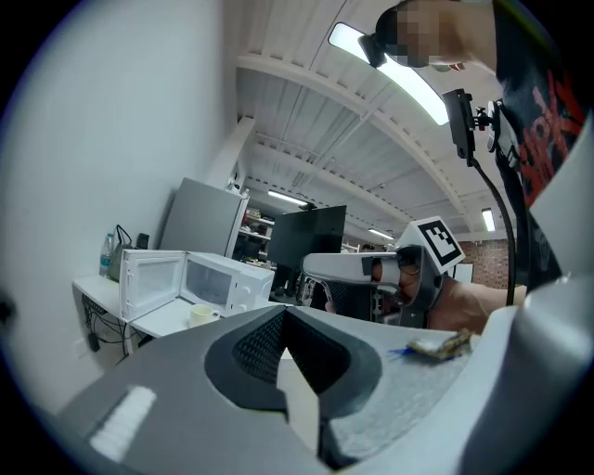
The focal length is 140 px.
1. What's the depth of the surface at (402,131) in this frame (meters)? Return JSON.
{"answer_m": 1.28}
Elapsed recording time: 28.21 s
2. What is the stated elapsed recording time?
28.21 s
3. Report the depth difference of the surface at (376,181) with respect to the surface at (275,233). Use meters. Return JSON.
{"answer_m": 0.50}
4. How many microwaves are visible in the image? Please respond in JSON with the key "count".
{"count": 1}
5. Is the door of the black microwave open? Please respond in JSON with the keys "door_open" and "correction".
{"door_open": true, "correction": "The microwave is white, not black."}
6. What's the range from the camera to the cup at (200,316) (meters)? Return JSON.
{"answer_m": 0.41}
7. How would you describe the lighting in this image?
The room is brightly lit by elongated ceiling lights.
